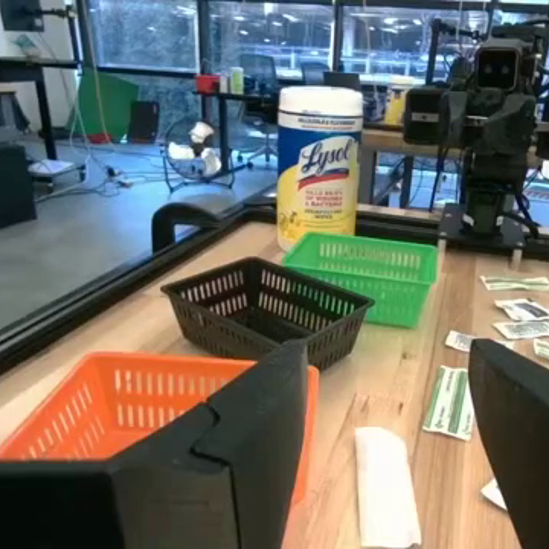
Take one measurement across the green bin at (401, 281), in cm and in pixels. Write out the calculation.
True size: about 13.1 cm
Edge pixels: (298, 270), (429, 288)
Apparent size = sqrt((429 - 298)^2 + (288 - 270)^2) = 132 px
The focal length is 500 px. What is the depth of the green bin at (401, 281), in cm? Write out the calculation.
Distance = focal length * true size / apparent size = 500 * 13.1 / 132 = 49.6 cm
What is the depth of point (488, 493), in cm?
30.8
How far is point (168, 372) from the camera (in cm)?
32.7
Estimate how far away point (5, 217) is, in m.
3.17
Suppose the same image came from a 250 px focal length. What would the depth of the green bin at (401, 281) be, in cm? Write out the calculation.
Distance = focal length * true size / apparent size = 250 * 13.1 / 132 = 24.8 cm
